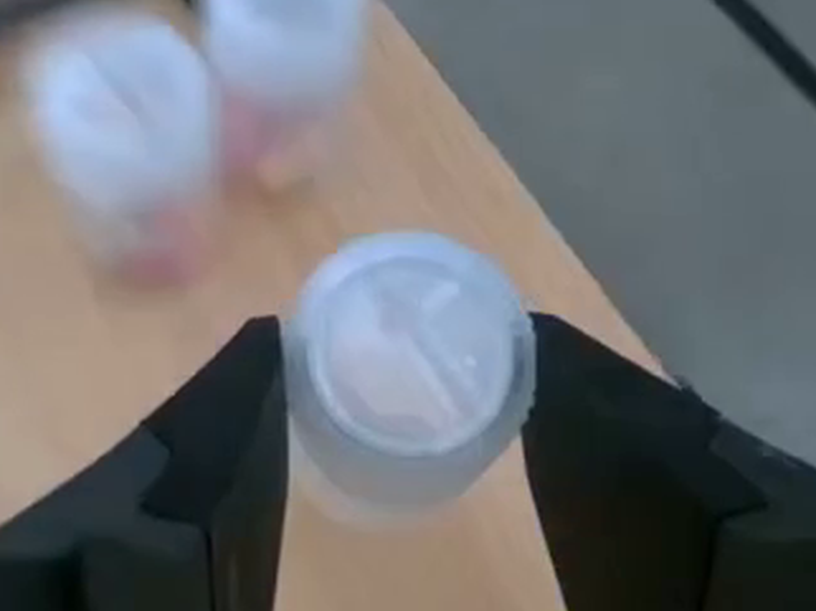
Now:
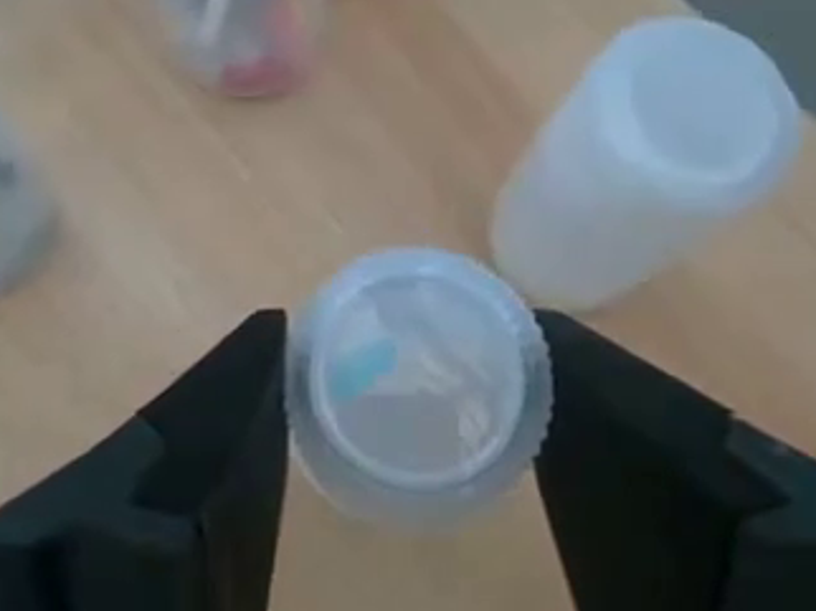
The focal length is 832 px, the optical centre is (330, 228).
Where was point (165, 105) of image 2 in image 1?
[64, 280]
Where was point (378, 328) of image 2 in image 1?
moved
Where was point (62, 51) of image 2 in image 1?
out of view
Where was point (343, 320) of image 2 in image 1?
moved
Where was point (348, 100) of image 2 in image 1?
[233, 299]
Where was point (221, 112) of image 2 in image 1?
[114, 295]
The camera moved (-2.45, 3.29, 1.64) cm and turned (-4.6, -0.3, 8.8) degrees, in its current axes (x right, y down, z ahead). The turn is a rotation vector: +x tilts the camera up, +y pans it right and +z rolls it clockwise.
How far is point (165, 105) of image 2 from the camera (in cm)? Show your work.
Match in image 1: (64, 280)
Lens distortion: small
Without the rotation = (64, 280) rotated by (4.6, 0.3, -8.8) degrees = (76, 253)
Disparity in y = 253 - 105 = 148 px
Pixels from centre = 253 - 228 = 25 px
Depth = (focal length * move down - pixels from centre * move ahead) / disparity = (832 * 3.29 - 25 * 1.64) / 148 = (2737.28 - 41) / 148 = 2696.28 / 148 = 18.2 cm
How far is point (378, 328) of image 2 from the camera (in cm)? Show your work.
Match in image 1: it moved, so can't triangulate
Depth by eye: about 10.4 cm
